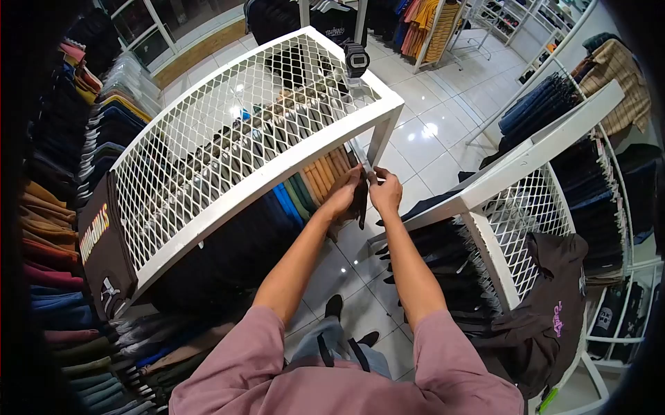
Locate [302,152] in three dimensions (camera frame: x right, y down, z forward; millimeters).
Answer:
(-72, -92, 352)

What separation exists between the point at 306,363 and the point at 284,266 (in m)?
0.350

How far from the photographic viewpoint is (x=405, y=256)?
40.3 cm

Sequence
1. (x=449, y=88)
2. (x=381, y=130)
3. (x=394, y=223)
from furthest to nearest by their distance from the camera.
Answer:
(x=449, y=88)
(x=381, y=130)
(x=394, y=223)

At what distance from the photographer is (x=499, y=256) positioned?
12.65 inches

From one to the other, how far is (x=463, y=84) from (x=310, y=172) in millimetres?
2251

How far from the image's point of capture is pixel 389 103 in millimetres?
382

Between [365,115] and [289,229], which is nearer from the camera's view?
[365,115]

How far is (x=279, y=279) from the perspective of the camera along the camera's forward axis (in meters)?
0.359

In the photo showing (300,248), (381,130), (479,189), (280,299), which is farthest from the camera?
(381,130)

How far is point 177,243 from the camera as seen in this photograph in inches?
12.04

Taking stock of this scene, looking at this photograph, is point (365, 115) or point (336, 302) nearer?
point (365, 115)

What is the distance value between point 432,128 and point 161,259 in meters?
5.482

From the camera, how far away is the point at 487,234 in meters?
0.331

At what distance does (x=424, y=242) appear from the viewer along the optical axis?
1.989 feet

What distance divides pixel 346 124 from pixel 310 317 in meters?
1.263

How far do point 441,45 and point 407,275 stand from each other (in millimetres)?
2154

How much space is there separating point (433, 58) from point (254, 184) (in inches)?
84.06

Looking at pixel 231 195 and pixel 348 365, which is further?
pixel 348 365

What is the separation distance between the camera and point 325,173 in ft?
1.915

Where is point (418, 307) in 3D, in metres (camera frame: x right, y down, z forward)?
(0.135, 0.185, 0.342)

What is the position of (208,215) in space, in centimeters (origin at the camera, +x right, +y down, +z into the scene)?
(-24.2, 1.7, 32.3)

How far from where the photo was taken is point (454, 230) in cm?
49.1
